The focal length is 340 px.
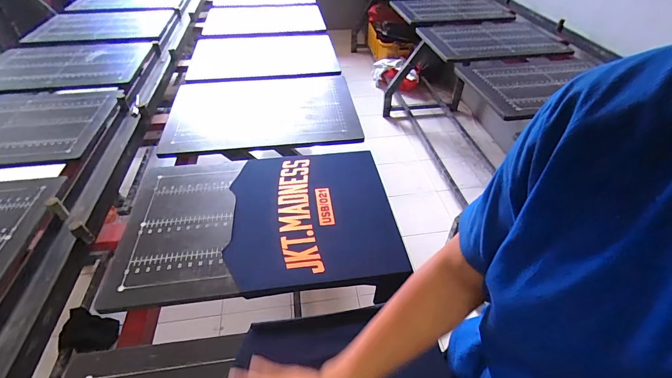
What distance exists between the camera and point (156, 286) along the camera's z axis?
65.3 centimetres

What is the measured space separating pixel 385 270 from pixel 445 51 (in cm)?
119.9

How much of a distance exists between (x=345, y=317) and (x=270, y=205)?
344 mm

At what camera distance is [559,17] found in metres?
1.741

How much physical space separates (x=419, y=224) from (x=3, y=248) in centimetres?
174.4

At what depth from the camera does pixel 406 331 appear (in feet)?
1.428

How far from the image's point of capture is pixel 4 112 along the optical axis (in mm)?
1140

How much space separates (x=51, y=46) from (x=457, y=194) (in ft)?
7.364

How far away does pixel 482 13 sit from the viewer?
2044mm

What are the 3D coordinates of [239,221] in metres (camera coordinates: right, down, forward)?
(-0.223, 0.076, 0.785)

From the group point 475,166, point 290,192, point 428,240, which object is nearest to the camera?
point 290,192

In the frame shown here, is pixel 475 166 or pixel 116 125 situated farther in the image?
pixel 475 166

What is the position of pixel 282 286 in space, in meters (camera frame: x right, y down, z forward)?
(-0.104, 0.191, 0.659)

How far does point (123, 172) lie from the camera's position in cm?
97.2

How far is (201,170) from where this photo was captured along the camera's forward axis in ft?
3.065

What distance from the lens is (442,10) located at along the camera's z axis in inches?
82.51

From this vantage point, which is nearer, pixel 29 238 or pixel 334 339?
pixel 334 339

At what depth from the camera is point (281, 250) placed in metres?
0.718

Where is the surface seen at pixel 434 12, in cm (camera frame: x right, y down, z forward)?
(60.5, -108.2, 207.1)

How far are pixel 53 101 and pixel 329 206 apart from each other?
1.150 m

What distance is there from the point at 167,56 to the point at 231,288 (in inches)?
48.46

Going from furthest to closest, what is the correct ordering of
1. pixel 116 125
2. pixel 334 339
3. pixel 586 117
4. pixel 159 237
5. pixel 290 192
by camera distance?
pixel 116 125, pixel 290 192, pixel 159 237, pixel 334 339, pixel 586 117
